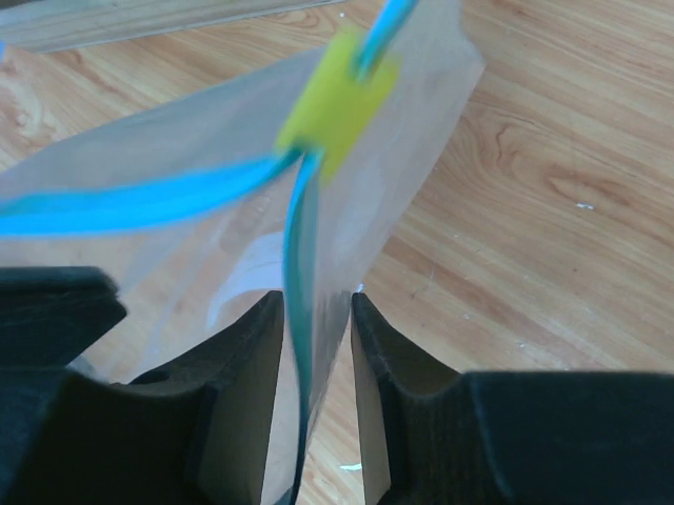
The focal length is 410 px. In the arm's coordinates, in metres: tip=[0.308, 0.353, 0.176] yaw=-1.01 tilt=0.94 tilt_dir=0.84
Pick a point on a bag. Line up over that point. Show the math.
Bag: pixel (191, 258)
Spot straight below the gripper: (400, 281)
Gap right in the image ~ -0.199 m
Gap up in the image ~ 0.016 m
Image right, in the arm's axes = (cos(yaw), sin(yaw)) = (cos(-1.01), sin(-1.01)) = (0.532, -0.847)
Image up, in the arm's axes = (-sin(yaw), cos(yaw)) = (0.847, 0.532)
Move = gap right * image right + gap up * image up = -0.199 * (0.532, -0.847) + 0.016 * (0.847, 0.532) = (-0.092, 0.177) m
Target = tip + move = (0.308, 0.353) + (-0.092, 0.177) = (0.216, 0.530) m
Length of the move = sqrt((-0.092)**2 + 0.177**2) = 0.199 m
Lined up already (within 0.02 m)? 0.199 >= 0.02, so no
